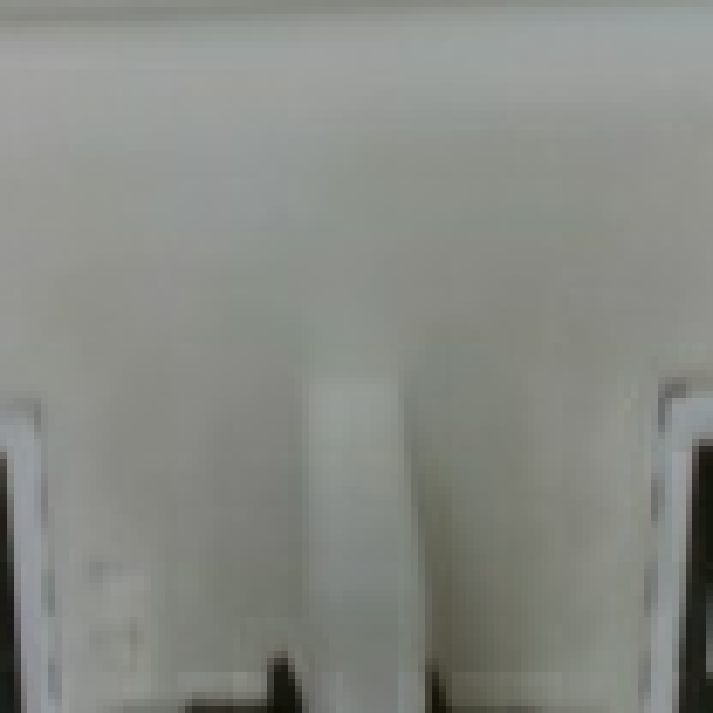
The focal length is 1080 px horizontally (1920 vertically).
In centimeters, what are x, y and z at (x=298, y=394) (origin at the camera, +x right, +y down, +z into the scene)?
(-0.4, 0.2, 8.0)

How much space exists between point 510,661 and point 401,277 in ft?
0.065

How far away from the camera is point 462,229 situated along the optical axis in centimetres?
7.8

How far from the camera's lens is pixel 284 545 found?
8.2 centimetres

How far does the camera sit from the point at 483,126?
0.251ft

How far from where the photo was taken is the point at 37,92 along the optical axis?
0.075 meters

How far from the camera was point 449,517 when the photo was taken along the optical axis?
8.3cm

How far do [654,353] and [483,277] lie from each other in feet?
0.043

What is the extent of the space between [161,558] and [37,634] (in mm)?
10

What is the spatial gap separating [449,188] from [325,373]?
0.039 feet

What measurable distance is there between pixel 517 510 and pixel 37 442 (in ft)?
0.118

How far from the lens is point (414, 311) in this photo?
7.9 centimetres

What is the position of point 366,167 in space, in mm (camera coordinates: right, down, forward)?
(1, -8, 77)

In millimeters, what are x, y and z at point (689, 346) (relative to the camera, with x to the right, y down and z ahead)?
(24, -1, 81)

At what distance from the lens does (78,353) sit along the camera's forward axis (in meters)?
0.079

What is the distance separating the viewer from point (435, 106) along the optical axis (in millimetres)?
76

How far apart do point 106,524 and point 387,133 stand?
1.07 inches

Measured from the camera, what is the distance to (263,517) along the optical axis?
8.2 centimetres
